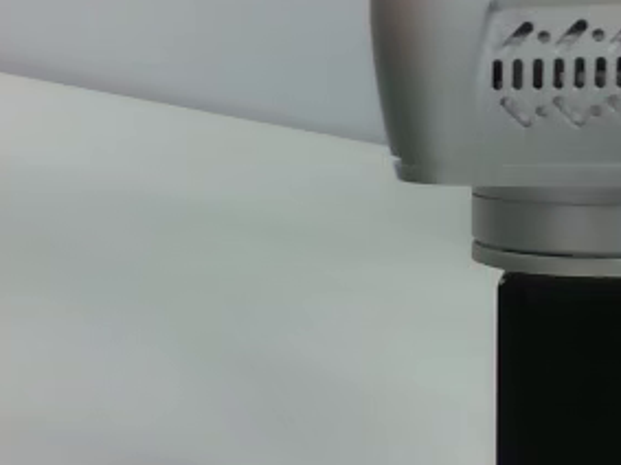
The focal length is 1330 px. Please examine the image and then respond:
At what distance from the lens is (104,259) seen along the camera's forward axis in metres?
0.648

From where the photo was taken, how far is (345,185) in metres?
0.798

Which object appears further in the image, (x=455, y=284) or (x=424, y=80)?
(x=455, y=284)

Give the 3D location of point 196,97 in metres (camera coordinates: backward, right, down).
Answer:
(-0.908, -0.077, -0.092)

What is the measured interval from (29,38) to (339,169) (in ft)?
0.812

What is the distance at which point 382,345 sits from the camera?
0.606 m

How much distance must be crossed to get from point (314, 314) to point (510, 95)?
372 mm

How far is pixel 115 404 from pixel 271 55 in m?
0.418

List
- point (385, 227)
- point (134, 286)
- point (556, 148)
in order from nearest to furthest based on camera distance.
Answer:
point (556, 148)
point (134, 286)
point (385, 227)

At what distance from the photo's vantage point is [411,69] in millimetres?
265

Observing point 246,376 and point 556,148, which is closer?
point 556,148

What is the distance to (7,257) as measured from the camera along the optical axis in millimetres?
634

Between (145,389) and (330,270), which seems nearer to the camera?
(145,389)

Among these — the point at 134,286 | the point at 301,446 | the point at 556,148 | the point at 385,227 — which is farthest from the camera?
the point at 385,227

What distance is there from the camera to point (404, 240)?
732 mm

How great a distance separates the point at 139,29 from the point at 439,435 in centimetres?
45.3

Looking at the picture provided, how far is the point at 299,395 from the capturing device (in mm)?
549

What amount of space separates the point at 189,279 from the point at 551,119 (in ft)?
1.302

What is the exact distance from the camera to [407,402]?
21.98 inches

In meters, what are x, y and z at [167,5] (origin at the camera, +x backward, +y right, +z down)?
(-0.889, -0.095, -0.151)

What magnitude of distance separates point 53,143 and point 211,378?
0.291 meters

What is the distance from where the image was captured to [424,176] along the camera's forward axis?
270 millimetres

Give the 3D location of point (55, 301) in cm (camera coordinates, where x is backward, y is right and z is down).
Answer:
(-59.5, -11.5, 3.1)
